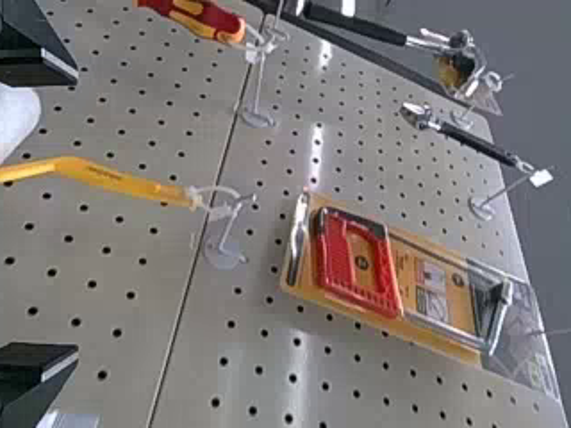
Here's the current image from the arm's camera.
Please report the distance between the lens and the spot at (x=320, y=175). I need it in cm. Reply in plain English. Seen from the camera, the spot at (x=320, y=175) lies at a depth of 43.2 cm.
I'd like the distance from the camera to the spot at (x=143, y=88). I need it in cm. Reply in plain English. The range from the camera to the spot at (x=143, y=88) is 38.7 cm.
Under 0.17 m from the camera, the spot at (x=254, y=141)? no
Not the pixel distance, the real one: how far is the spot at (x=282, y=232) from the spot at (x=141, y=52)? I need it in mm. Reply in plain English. The estimated distance from the spot at (x=141, y=52) to the spot at (x=282, y=232) is 250 mm.
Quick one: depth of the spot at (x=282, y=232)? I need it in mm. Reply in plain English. The estimated depth of the spot at (x=282, y=232) from the camera is 373 mm.
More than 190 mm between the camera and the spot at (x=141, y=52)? yes
